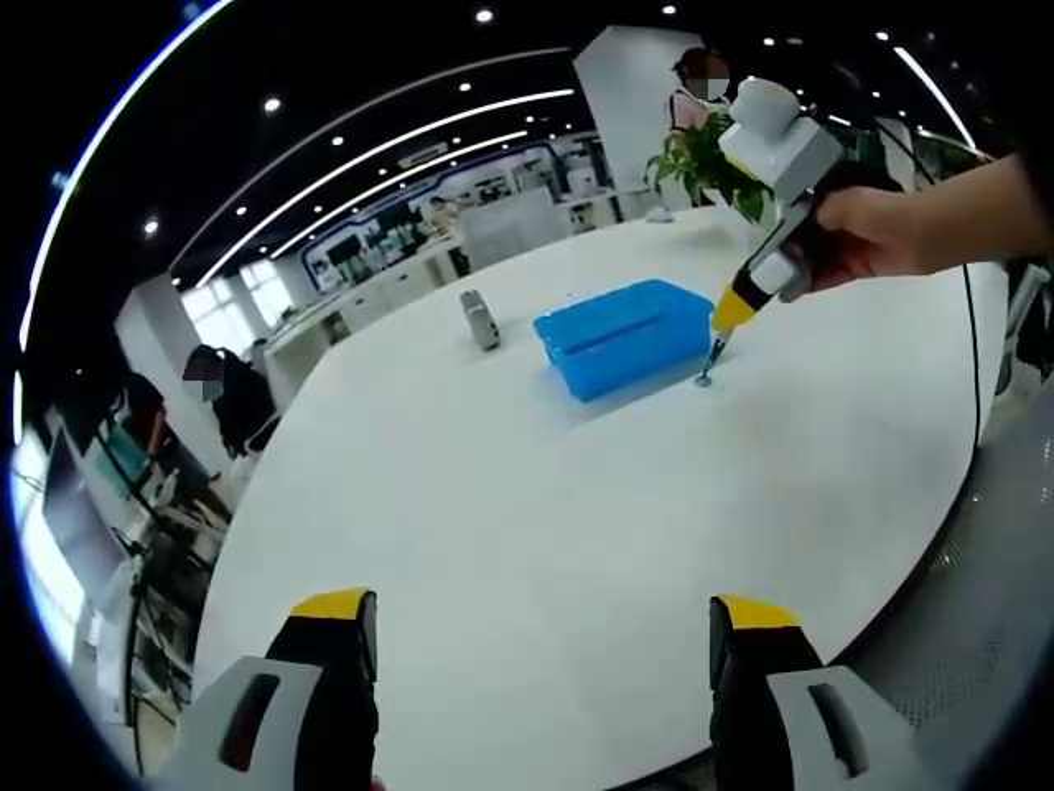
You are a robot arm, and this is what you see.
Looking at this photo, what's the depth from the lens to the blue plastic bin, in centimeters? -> 32.0 cm.
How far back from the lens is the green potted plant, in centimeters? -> 51.3 cm.
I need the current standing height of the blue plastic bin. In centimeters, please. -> 5.4 cm.
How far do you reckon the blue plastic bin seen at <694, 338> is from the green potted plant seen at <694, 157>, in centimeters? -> 52.9 cm.
